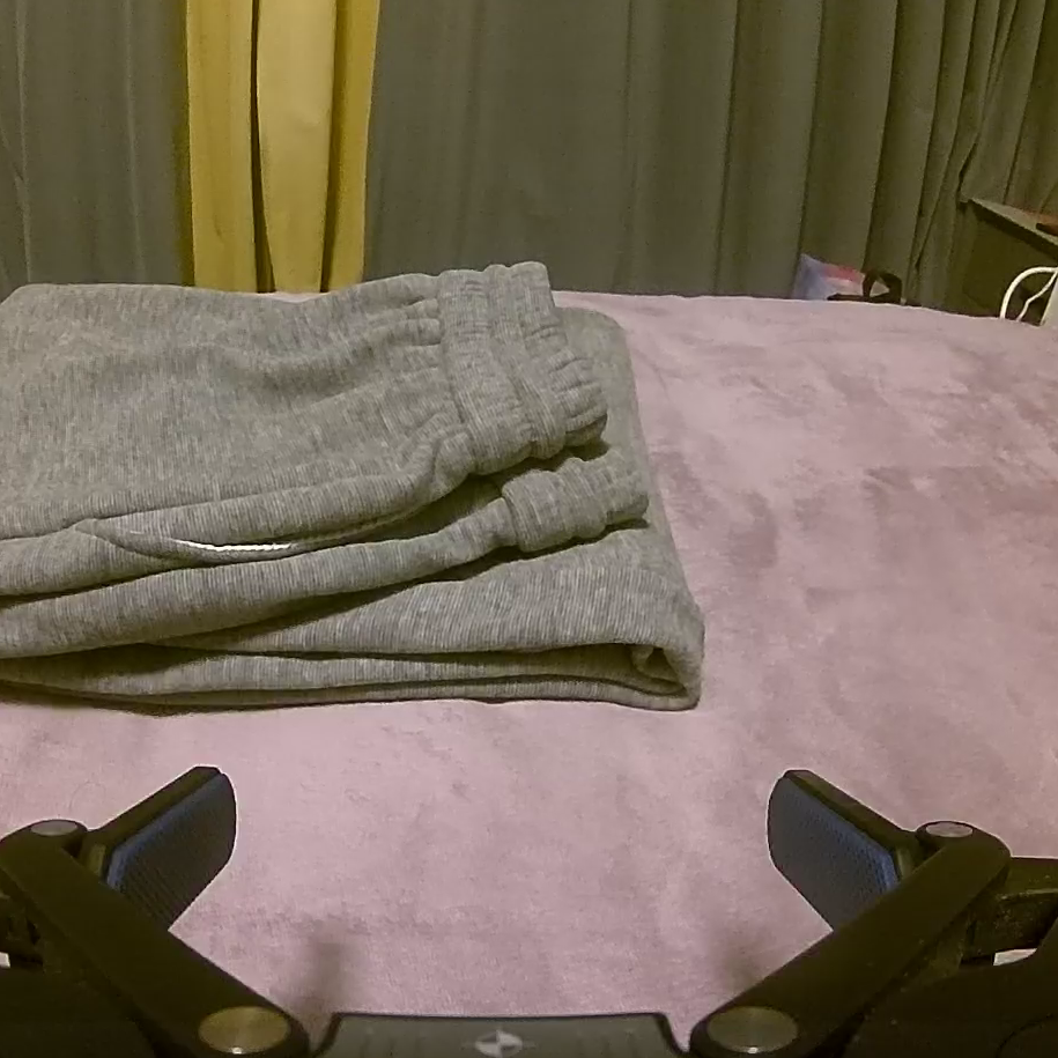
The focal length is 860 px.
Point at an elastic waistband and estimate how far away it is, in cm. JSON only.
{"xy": [510, 359], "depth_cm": 34.3}
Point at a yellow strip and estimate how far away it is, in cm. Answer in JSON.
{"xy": [279, 23], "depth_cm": 97.6}
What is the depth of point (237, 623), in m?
0.287
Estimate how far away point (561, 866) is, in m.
0.256
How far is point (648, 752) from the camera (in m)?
0.294
